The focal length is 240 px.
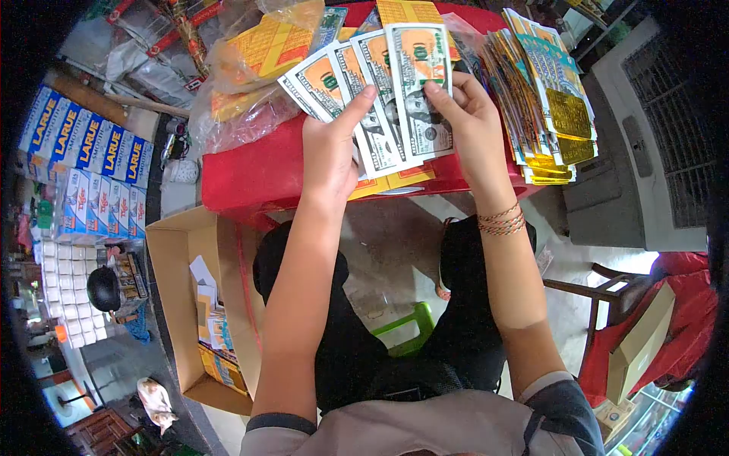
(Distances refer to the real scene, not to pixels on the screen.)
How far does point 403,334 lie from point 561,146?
2.406ft

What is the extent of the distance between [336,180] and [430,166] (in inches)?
5.50

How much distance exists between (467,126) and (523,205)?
768 millimetres

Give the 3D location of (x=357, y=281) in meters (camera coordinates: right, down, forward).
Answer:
(-0.033, 0.158, 0.782)

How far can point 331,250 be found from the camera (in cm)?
25.3

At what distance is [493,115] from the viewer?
188 millimetres

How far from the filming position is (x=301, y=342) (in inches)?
9.78

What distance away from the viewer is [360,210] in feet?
2.597

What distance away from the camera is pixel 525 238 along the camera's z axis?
223 mm

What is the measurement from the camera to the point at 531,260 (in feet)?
0.743

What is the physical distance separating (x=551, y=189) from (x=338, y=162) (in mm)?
939

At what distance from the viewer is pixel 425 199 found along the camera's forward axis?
762mm

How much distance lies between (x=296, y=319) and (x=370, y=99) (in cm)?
24.8

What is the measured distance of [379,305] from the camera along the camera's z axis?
0.774 metres

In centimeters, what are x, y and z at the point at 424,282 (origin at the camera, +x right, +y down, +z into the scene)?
(19.3, 16.2, 76.9)

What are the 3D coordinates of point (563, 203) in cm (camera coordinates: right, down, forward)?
(81.3, -12.9, 71.1)

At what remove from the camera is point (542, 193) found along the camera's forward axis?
0.738 meters
